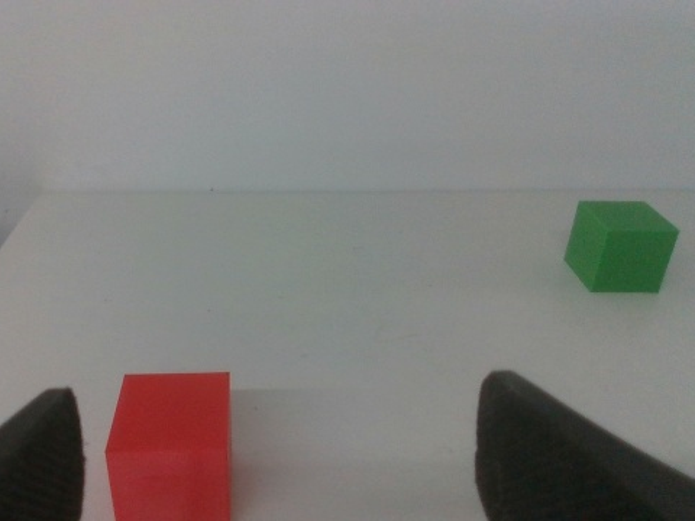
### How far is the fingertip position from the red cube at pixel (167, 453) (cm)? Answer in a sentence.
From the end effector fingertips to the red cube at pixel (167, 453) it is 16.0 cm.

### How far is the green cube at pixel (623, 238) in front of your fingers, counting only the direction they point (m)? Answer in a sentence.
In the pointing direction, the distance still to close between the jaws and the green cube at pixel (623, 238) is 0.325 m.

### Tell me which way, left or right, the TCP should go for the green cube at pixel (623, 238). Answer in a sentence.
The green cube at pixel (623, 238) is positioned to the gripper's right.

